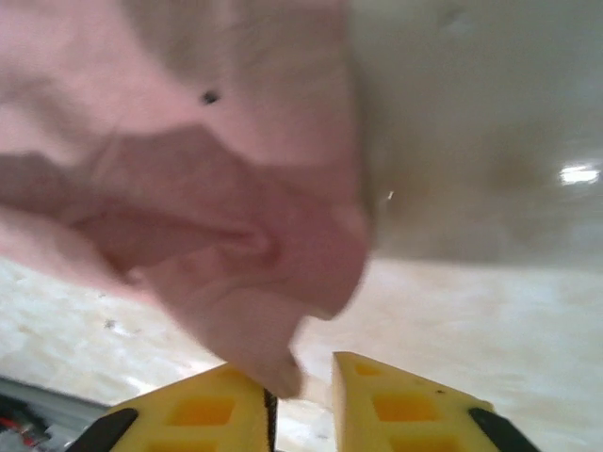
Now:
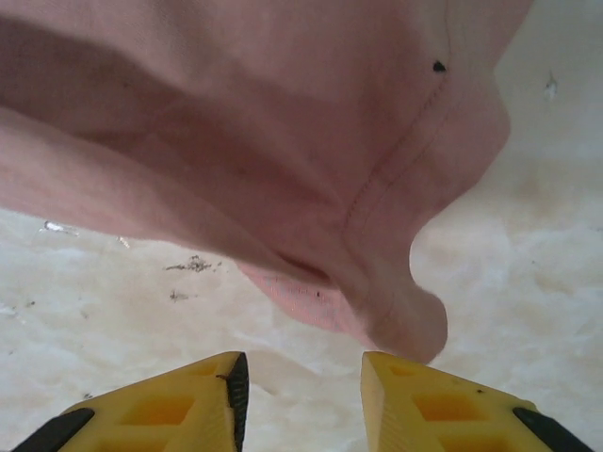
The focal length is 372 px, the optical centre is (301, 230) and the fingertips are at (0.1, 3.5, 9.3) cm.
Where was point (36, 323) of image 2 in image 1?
[148, 343]
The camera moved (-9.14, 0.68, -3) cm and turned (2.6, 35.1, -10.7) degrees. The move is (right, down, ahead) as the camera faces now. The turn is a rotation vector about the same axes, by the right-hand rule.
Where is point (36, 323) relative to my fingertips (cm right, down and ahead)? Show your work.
Match in image 1: (148, 343)
Lens distortion: small
Corrected for the turn = (148, 343) rotated by (-2.6, -35.1, 10.7) degrees = (-339, 370)
Disparity in x = -339 - 36 = -375 px
Pixels from centre = -339 - 301 = -640 px
Depth = (focal length * move right - pixels from centre * move ahead) / disparity = (372 * (-9.14) - (-640) * (-3)) / (-375) = (-3400.08 - 1920) / (-375) = -5320.08 / (-375) = 14.2 cm
Right of the camera: about -10.3 cm
Down from the camera: about 3.6 cm
Offset = (right, down, depth) - fingertips = (-10.3, 3.6, 14.2) - (0.1, 3.5, 9.3) = (-10.4, 0.1, 4.9) cm
Between the fingers? no
